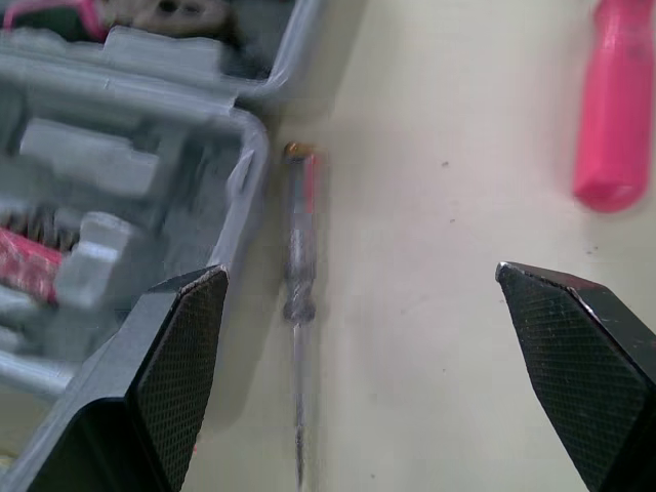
Which is farther out, the spot at pixel (94,251) or the thin screwdriver at (298,241)?
the thin screwdriver at (298,241)
How far do you reckon the spot at pixel (55,55) is from the spot at pixel (109,183)?
~5.5 centimeters
Along the viewing direction, how far away is the spot at pixel (310,341)?
~16.2 centimeters
distance from camera to the spot at pixel (326,460)?
~15.3 centimeters
If you stretched a string from the thin screwdriver at (298,241) straight to the spot at pixel (310,341), how long would it be?
~4.1 centimeters
Looking at this photo, what's the depth of the spot at pixel (417,295)?
~16.0 centimeters
what is distance of the spot at pixel (278,220) to the camera
~17.1 centimeters
